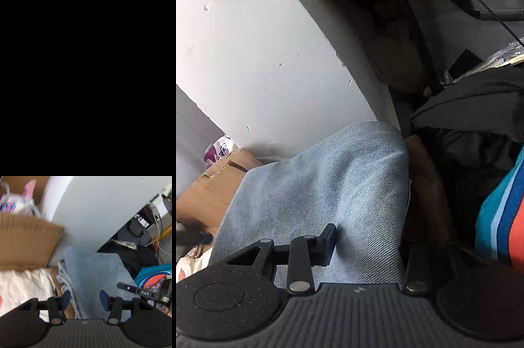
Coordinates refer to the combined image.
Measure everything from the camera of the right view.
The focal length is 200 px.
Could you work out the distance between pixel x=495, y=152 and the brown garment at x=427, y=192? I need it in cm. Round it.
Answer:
Estimated: 8 cm.
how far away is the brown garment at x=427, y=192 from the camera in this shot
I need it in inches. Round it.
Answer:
7 in or so.
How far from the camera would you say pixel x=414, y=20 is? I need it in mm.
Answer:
That's 249 mm.
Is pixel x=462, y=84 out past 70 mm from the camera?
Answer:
Yes.
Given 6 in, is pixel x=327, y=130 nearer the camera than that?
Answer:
No.
